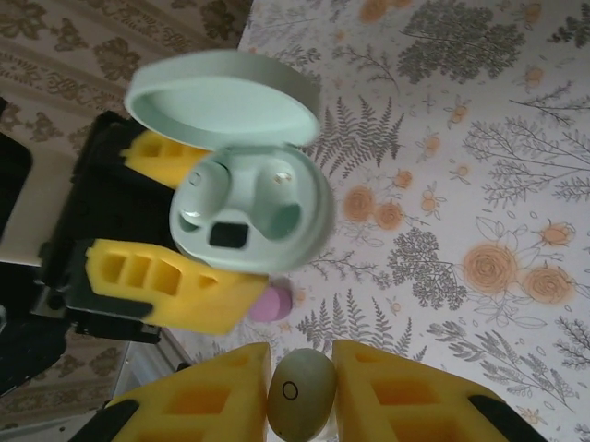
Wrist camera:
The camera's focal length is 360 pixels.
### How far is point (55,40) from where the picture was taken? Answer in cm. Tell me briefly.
Along the camera's viewing axis, point (55,40) is 52.2 cm out.

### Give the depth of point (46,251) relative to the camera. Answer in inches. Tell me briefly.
From the viewpoint of this photo, point (46,251) is 6.0 in away.

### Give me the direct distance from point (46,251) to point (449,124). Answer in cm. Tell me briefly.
distance from point (46,251) to point (449,124) is roughly 33.1 cm

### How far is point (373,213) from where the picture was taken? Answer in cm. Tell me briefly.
Relative to the camera, point (373,213) sits at a depth of 38.2 cm.

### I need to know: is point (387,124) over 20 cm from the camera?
yes

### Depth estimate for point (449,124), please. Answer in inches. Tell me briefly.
The distance between the lens and point (449,124) is 13.3 in.

